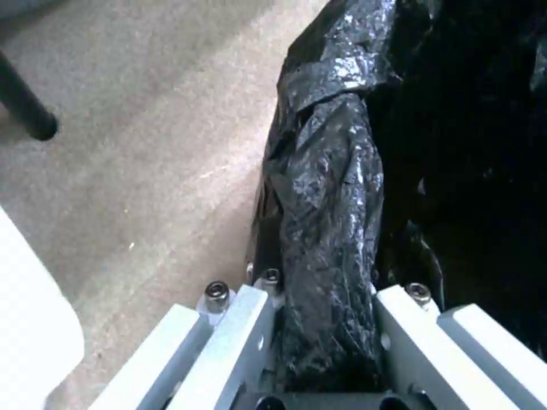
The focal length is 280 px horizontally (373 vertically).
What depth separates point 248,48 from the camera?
15.35 inches

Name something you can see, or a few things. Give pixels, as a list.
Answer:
- glossy black bag liner (330, 187)

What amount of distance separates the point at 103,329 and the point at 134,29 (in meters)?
0.285

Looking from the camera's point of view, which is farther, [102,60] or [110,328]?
[102,60]

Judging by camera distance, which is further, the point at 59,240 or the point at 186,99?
the point at 186,99

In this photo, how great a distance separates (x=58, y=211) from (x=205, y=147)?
0.171 meters

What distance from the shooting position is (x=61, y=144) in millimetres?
326

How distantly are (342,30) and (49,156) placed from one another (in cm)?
35.3

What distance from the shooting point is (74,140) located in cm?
32.8

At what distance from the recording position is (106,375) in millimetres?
281

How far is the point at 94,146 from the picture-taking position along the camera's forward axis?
1.079ft

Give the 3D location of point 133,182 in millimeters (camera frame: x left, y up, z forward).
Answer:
(165, 22, 325)

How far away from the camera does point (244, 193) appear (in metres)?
0.334

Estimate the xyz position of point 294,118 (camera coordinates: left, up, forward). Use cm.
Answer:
(-0.8, 2.7, 11.4)

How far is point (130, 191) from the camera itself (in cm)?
32.1

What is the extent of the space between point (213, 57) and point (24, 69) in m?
0.228

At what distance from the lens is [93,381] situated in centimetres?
28.6

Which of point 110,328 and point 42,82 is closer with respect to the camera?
point 110,328
